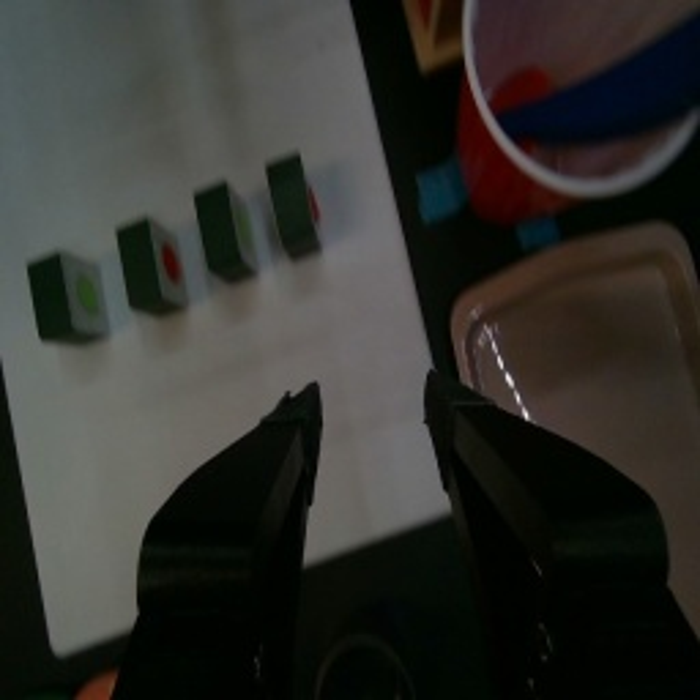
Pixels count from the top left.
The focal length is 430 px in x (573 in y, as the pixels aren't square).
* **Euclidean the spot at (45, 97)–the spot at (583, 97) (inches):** 13
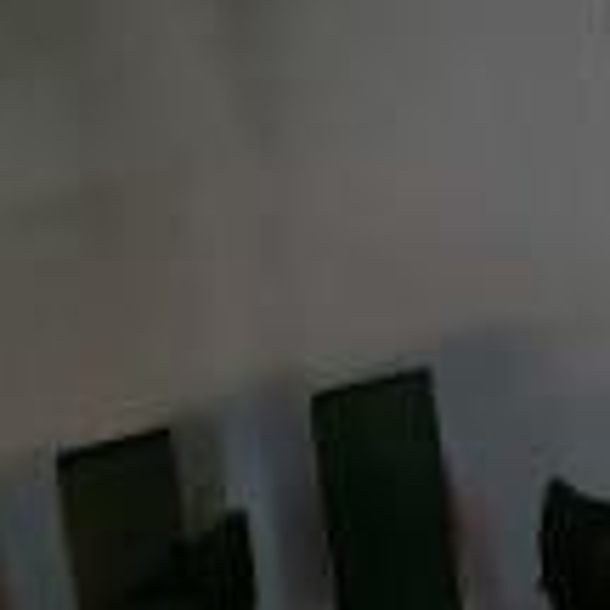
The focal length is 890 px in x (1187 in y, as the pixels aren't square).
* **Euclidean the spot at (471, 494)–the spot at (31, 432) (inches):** 4
